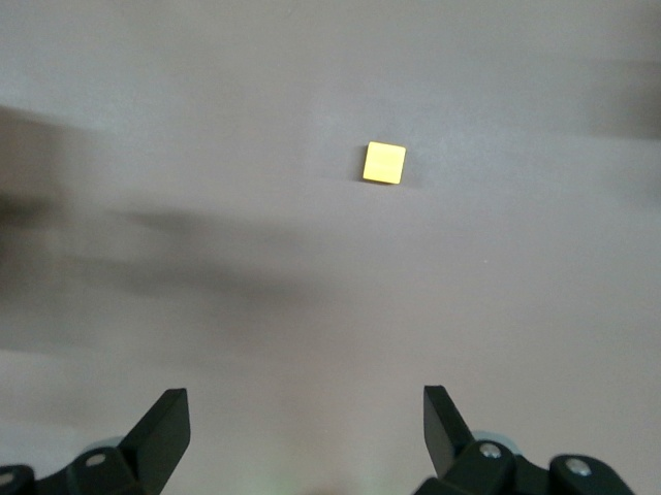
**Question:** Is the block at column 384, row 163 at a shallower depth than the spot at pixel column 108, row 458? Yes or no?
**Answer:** no

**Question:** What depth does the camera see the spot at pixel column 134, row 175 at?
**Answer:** 0.603 m

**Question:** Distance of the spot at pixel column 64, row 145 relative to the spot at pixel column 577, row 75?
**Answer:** 0.751 m

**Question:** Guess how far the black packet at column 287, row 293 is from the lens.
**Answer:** no black packet in this image

